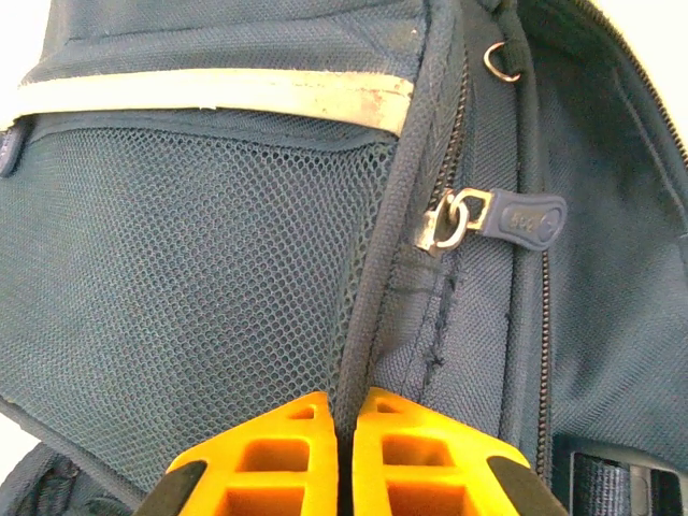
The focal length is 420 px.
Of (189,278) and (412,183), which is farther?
(189,278)

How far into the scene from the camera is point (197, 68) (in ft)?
0.35

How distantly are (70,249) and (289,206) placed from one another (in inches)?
2.94

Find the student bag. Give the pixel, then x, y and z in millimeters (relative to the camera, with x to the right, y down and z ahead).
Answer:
[192,302], at (-35, 11, 101)

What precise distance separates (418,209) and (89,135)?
105mm

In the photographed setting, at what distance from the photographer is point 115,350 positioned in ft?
0.36

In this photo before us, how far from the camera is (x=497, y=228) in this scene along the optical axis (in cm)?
9.4

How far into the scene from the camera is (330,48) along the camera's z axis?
9.1cm

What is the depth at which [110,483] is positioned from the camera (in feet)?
0.35

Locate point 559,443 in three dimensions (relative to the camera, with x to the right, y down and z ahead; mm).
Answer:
(66, 56, 124)

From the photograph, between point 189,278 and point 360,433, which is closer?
point 360,433

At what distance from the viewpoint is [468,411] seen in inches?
3.78

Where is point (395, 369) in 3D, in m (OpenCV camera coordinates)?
(0.012, 0.024, 0.087)

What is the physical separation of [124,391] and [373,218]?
0.08 meters

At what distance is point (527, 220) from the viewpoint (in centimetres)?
9.7

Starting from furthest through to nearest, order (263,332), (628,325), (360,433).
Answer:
(628,325) → (263,332) → (360,433)

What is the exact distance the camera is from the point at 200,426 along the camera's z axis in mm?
97

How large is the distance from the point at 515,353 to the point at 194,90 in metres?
0.10
